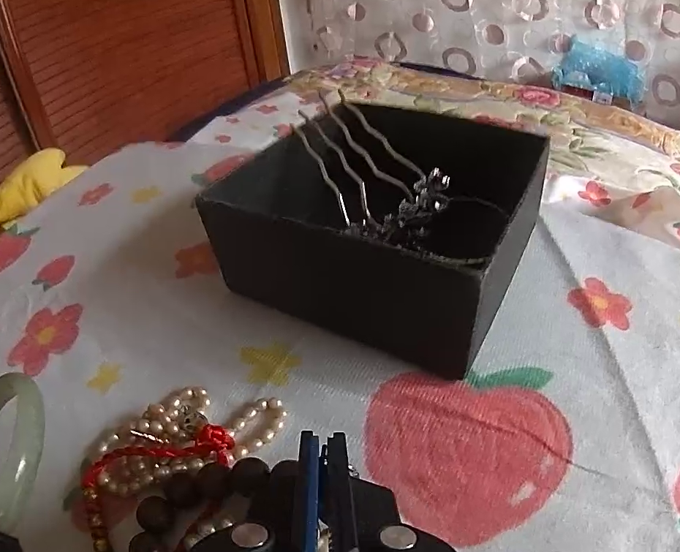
Query: What depth would a depth sensor at the camera report for the spot at pixel <137, 414>?
Result: 17.5 cm
Query: the camera and the spot at pixel <339, 216> less than 17 cm apart?
Result: no
Query: Not the pixel distance, the real one: how far is the spot at pixel <311, 507> from the spot at pixel <362, 26>?
Result: 226.6 cm
Query: Guess how far the spot at pixel <362, 26> is from the lens.
Result: 195.6 cm
